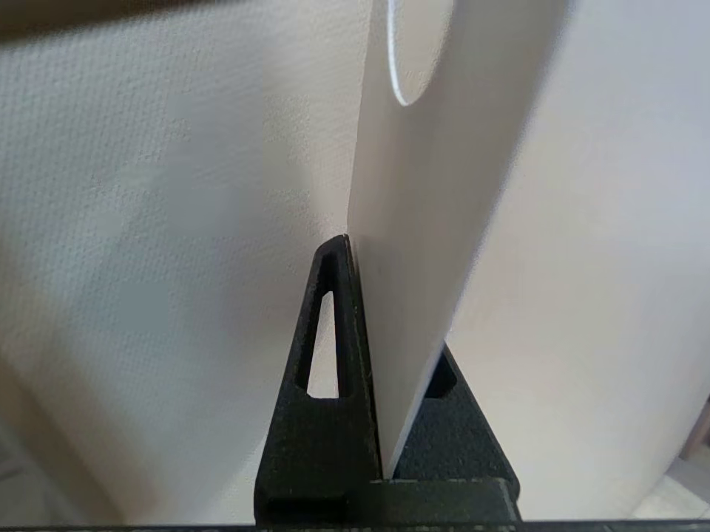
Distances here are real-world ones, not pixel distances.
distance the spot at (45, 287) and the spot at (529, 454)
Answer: ~0.421 metres
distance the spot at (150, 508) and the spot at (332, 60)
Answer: ~0.176 metres
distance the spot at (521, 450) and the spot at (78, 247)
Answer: ~0.400 metres
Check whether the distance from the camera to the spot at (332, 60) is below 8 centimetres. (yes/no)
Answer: No
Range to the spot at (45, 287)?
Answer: ~0.119 metres
